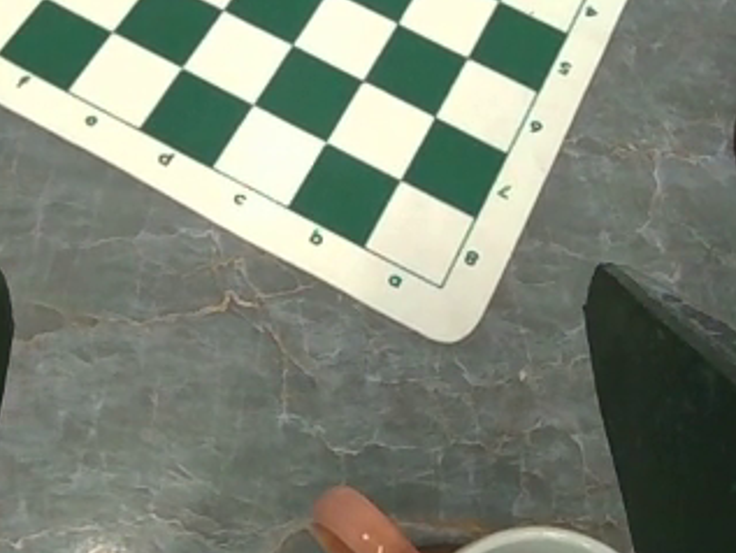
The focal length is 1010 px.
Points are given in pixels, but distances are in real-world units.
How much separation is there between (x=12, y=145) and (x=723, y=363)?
1.222 ft

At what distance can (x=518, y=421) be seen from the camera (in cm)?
41.6

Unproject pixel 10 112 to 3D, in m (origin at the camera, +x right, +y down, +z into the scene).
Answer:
(-0.156, -0.071, 0.426)

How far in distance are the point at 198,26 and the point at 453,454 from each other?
0.221 meters

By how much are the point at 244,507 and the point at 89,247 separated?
0.122 meters

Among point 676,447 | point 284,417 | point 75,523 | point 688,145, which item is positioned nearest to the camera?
point 676,447

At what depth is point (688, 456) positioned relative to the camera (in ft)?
0.380

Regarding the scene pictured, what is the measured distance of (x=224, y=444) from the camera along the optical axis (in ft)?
1.295

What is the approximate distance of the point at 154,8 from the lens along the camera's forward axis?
1.489 feet

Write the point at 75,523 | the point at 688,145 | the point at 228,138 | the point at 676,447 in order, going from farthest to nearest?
the point at 688,145 → the point at 228,138 → the point at 75,523 → the point at 676,447

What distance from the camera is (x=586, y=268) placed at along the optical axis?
0.445m

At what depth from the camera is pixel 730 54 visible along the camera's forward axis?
1.630 ft

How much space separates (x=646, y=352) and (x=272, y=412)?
0.940 feet

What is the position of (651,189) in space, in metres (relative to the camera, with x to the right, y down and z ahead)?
(0.128, -0.040, 0.463)

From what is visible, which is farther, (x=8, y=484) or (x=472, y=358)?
(x=472, y=358)

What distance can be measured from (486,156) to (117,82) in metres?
0.169

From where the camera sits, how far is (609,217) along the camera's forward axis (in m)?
0.455

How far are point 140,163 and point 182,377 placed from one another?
0.095m

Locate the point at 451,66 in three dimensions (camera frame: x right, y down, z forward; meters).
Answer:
(0.039, -0.099, 0.468)

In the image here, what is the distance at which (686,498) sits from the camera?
11.8cm

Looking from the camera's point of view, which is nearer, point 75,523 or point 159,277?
point 75,523

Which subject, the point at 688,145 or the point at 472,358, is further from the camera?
the point at 688,145

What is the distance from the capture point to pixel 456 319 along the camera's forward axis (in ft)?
1.397
